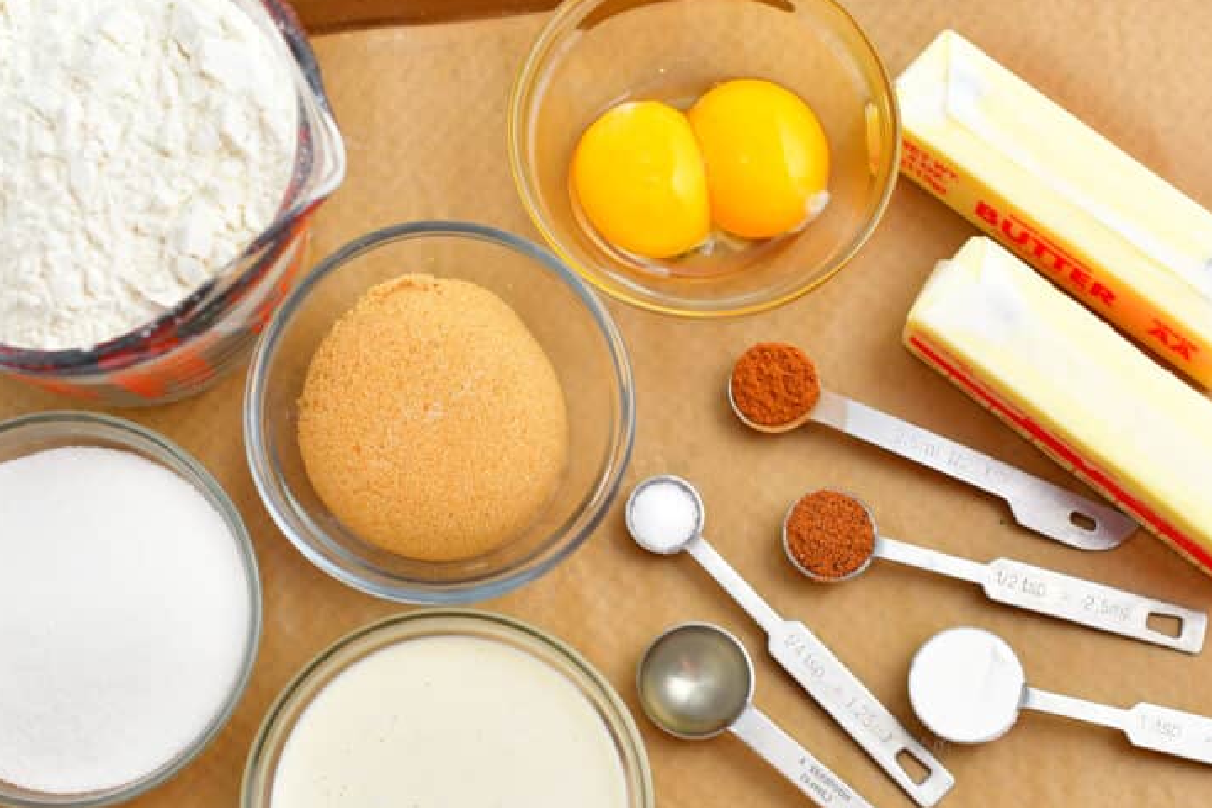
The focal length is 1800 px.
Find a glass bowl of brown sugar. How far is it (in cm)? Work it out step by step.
Location: (440, 414)
Edges: (261, 497), (616, 327)
Span in the image = √((616 - 261)² + (497 - 327)²) = 394 px
True span ≈ 10.3 cm
Distance = focal length × true span / span in the image = 1800 × 10.3 / 394 = 47.1 cm
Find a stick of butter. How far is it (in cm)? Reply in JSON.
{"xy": [1113, 414], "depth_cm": 46.9}
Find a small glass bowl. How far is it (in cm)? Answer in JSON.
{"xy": [270, 770], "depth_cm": 47.0}
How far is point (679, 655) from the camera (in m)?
0.478
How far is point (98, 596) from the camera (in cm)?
45.6
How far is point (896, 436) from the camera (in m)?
0.484
